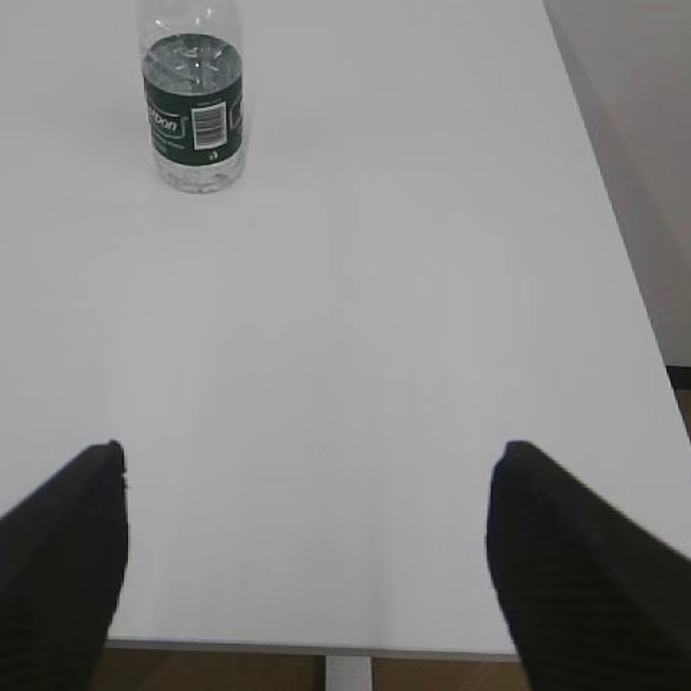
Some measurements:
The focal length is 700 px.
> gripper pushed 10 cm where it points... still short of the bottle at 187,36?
Yes.
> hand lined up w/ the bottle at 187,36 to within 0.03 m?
No.
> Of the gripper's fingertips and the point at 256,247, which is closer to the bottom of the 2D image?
The gripper's fingertips.
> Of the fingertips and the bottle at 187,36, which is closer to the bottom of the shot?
The fingertips.
